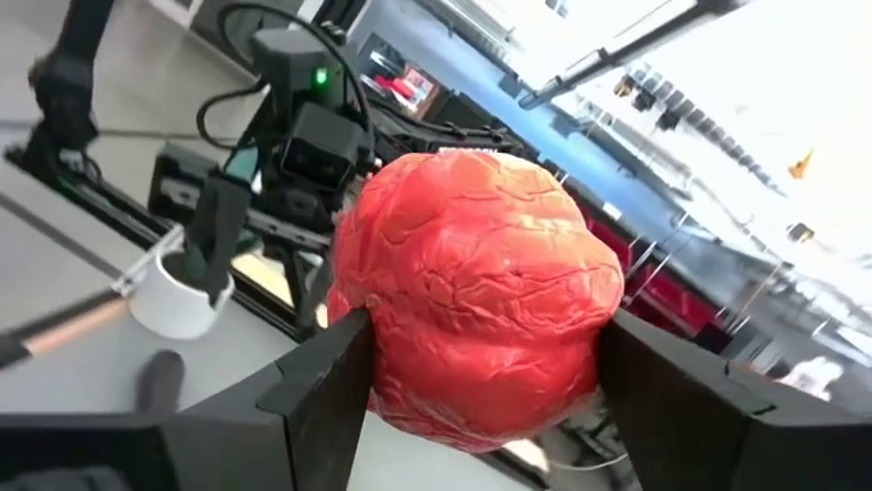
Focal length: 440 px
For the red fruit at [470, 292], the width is 6.8 centimeters.
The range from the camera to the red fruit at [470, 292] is 9.1 centimeters.
